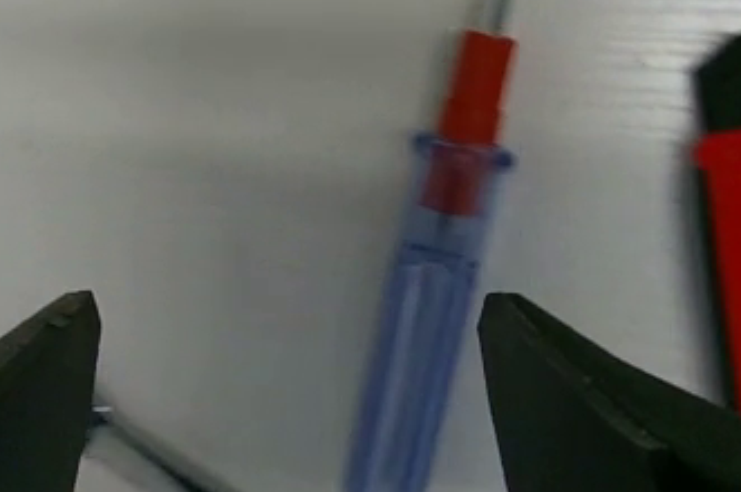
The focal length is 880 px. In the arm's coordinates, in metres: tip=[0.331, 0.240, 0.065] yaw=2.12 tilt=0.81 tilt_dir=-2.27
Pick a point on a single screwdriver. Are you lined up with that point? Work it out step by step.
Single screwdriver: pixel (433, 303)
Where the gripper would land if lowered vertically: (383, 244)
Offset right in the image ≈ 0.014 m
Offset up in the image ≈ -0.011 m
Image right, in the arm's axes = (cos(yaw), sin(yaw)) = (cos(2.12), sin(2.12)) = (-0.522, 0.853)
Image up, in the arm's axes = (-sin(yaw), cos(yaw)) = (-0.853, -0.522)
Move = offset right * image right + offset up * image up = 0.014 * (-0.522, 0.853) + (-0.011) * (-0.853, -0.522) = (0.002, 0.018) m
Goal = tip + move = (0.331, 0.240) + (0.002, 0.018) = (0.333, 0.258) m
Length of the move = sqrt(0.002^2 + 0.018^2) = 0.018 m
Lined up (within 0.02 m)? 0.018 < 0.02, so yes
